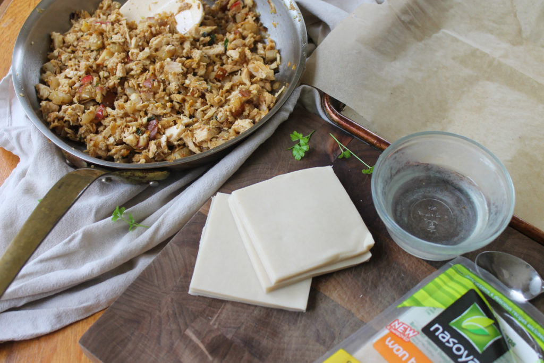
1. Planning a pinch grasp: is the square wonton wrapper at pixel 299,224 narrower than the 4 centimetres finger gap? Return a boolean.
False
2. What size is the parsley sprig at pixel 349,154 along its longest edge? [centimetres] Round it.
4
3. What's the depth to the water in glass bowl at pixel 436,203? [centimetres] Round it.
36
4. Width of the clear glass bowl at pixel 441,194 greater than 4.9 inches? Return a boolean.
False
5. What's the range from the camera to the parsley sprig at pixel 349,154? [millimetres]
389
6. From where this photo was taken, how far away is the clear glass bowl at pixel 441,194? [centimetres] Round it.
37
